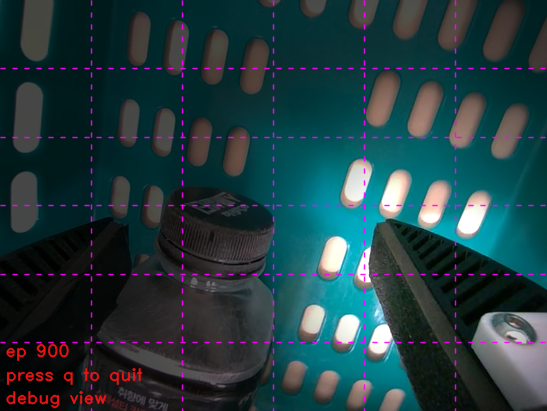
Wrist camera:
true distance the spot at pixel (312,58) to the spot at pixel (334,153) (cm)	4
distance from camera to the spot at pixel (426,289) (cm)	8
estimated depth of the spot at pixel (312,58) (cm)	14
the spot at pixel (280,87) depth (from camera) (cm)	14
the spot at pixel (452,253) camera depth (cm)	9
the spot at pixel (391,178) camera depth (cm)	15
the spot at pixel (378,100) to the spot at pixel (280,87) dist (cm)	4
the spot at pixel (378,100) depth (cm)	14
